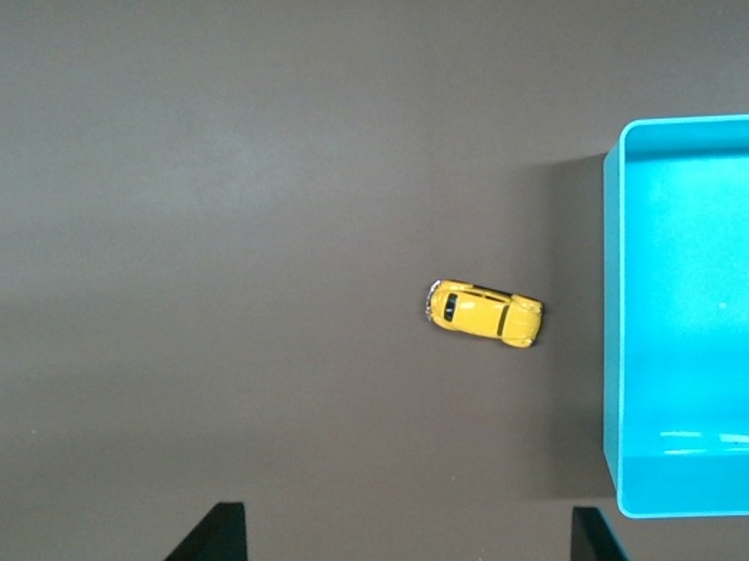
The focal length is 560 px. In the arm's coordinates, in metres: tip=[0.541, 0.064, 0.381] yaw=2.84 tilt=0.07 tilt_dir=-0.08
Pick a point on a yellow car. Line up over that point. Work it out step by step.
Yellow car: at (464, 306)
Spot straight below the gripper: (461, 330)
Offset right in the picture ≈ 0.003 m
Offset up in the picture ≈ 0.022 m
Picture right, in the arm's axes = (cos(yaw), sin(yaw)) = (cos(2.84), sin(2.84)) = (-0.955, 0.297)
Picture up, in the arm's axes = (-sin(yaw), cos(yaw)) = (-0.297, -0.955)
Move = offset right × picture right + offset up × picture up = 0.003 × (-0.955, 0.297) + 0.022 × (-0.297, -0.955) = (-0.009, -0.020) m
New position = tip + move = (0.541, 0.064) + (-0.009, -0.020) = (0.532, 0.044) m
Length of the move = √((-0.009)² + (-0.020)²) = 0.022 m
Lined up before moving (within 0.02 m)? 0.022 ≥ 0.02, so no
